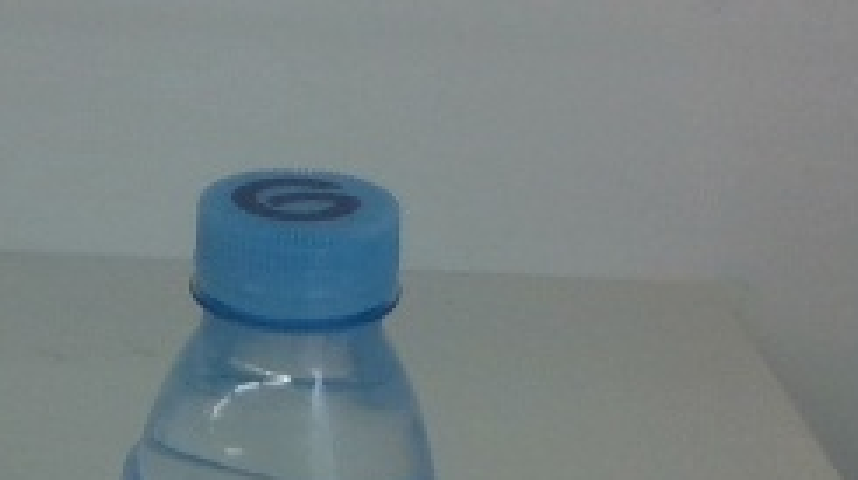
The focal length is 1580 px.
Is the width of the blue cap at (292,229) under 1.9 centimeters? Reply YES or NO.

NO

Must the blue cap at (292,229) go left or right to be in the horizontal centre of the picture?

Right

